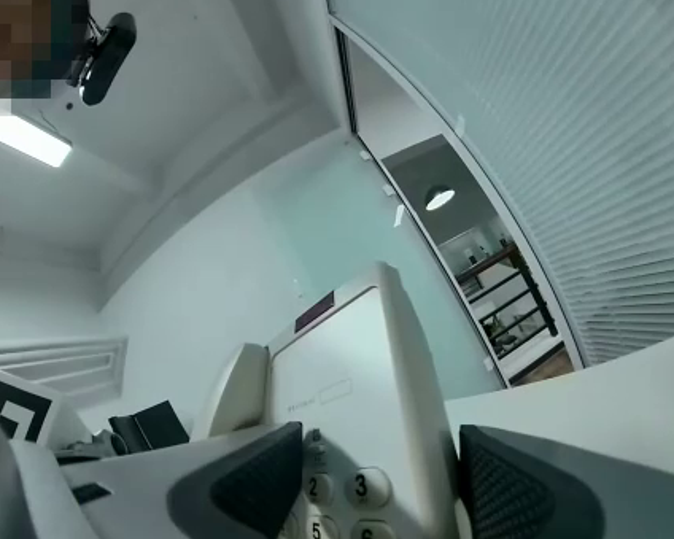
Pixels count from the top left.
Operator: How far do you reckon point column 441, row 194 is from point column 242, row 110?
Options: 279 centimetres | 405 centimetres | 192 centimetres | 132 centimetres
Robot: 279 centimetres
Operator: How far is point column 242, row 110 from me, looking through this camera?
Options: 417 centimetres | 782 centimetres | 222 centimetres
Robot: 222 centimetres
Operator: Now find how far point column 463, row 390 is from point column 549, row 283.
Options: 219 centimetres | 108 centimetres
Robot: 108 centimetres
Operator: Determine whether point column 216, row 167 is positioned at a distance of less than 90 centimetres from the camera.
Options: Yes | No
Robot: No
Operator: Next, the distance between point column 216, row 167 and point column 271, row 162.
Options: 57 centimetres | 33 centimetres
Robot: 57 centimetres
